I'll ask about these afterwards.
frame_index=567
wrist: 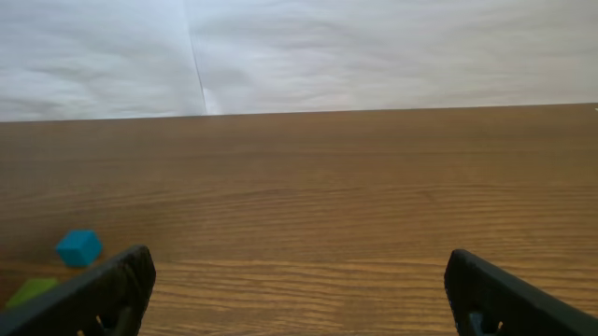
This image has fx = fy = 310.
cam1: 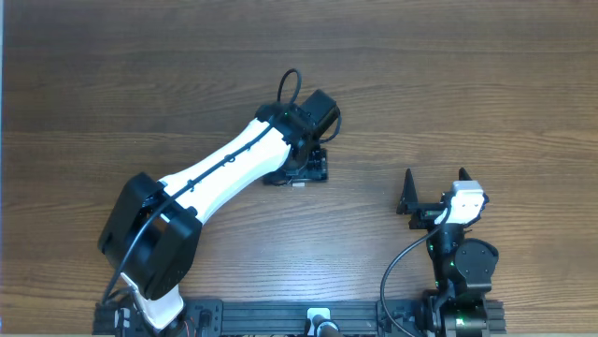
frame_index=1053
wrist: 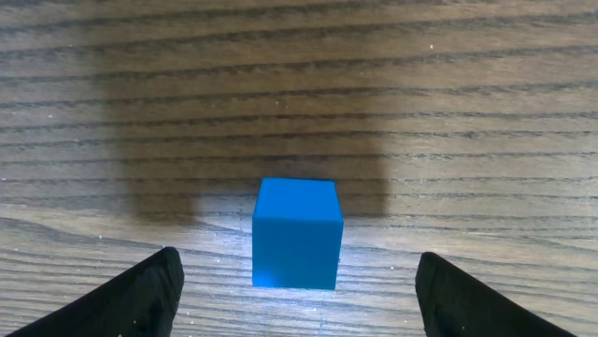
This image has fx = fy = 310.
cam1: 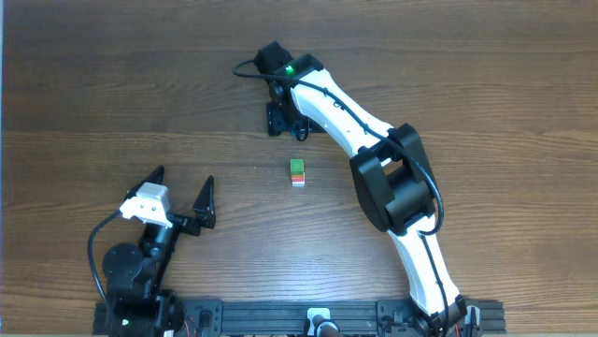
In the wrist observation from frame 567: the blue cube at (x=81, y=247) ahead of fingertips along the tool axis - 159mm
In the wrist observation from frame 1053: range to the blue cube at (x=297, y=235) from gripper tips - 17mm
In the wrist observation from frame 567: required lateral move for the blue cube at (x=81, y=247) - left
